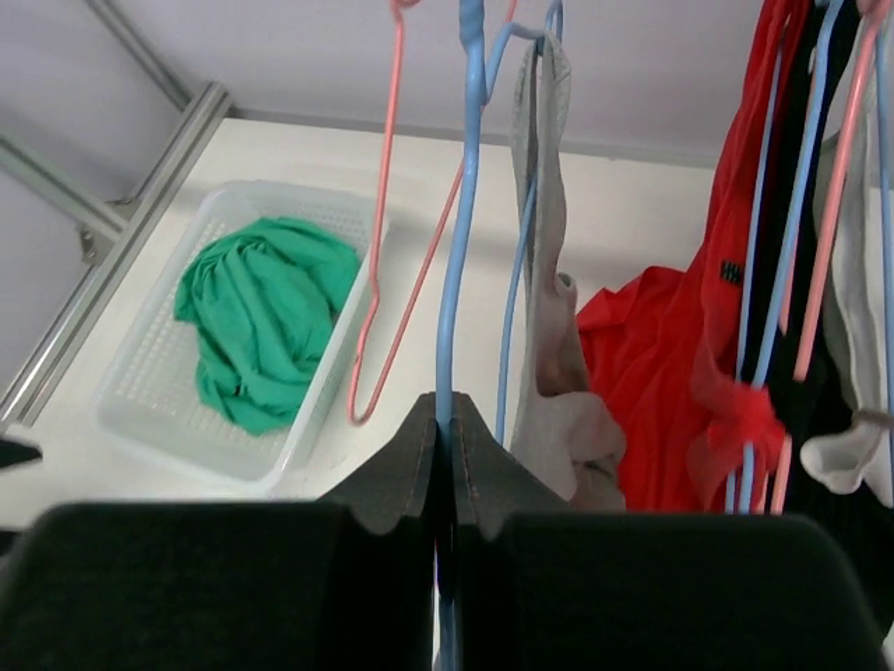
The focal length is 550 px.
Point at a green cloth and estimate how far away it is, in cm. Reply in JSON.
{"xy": [261, 294], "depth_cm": 62.4}
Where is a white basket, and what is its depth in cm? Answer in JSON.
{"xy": [147, 404], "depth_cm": 65.5}
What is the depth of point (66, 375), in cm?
76.1
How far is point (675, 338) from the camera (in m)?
0.540
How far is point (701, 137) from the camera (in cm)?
66.4
